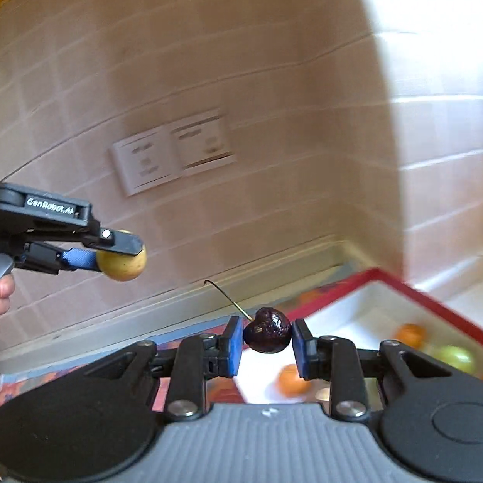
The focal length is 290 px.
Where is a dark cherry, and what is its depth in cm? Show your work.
Location: (267, 334)
Endpoints: (256, 351), (282, 313)
Apparent span = sqrt((282 - 256)^2 + (351 - 313)^2) = 46 px
Physical span: about 2.2 cm
Depth = focal length * physical span / apparent span = 290 * 2.2 / 46 = 13.9 cm
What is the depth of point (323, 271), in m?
0.514
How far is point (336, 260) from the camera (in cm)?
51.7
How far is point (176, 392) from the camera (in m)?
0.062
